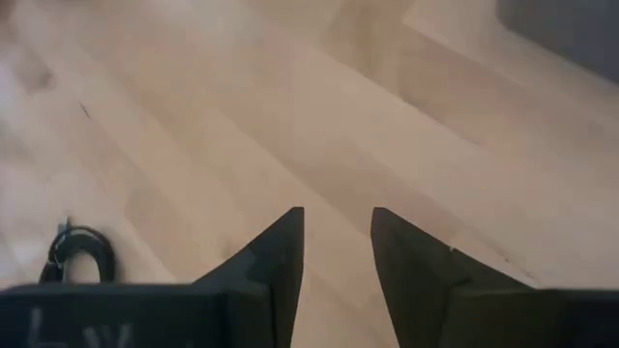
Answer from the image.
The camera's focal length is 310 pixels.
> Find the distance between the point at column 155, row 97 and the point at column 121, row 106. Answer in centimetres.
4.7 centimetres.
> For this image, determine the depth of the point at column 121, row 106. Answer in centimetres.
32.9 centimetres.
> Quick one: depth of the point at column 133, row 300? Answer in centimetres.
3.4 centimetres.
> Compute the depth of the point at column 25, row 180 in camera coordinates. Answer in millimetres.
370 millimetres.
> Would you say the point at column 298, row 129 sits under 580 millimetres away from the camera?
Yes.
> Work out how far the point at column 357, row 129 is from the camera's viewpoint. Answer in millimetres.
236 millimetres.
